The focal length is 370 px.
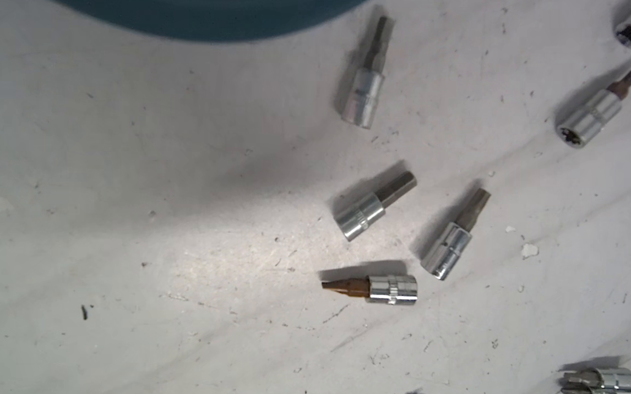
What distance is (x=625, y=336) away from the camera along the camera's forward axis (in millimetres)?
200

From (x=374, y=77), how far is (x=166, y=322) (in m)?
0.12

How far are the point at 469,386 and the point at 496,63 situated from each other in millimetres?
148

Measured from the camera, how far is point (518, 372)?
193 mm

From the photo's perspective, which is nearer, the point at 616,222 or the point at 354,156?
the point at 354,156

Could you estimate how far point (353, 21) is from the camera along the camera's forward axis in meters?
0.12

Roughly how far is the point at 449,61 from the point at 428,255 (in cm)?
7.0

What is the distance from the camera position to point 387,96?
130mm

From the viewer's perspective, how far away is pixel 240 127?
124 millimetres

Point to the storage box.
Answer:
(227,19)

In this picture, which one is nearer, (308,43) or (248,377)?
(308,43)

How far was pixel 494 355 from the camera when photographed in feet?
0.61

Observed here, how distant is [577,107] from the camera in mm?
146

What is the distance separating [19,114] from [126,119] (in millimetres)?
30

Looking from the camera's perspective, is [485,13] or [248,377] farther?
[248,377]

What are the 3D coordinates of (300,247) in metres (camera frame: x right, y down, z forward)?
(-0.006, 0.019, 0.144)

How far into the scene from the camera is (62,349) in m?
0.14

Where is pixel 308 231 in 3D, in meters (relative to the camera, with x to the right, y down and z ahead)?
(-0.003, 0.012, 0.142)
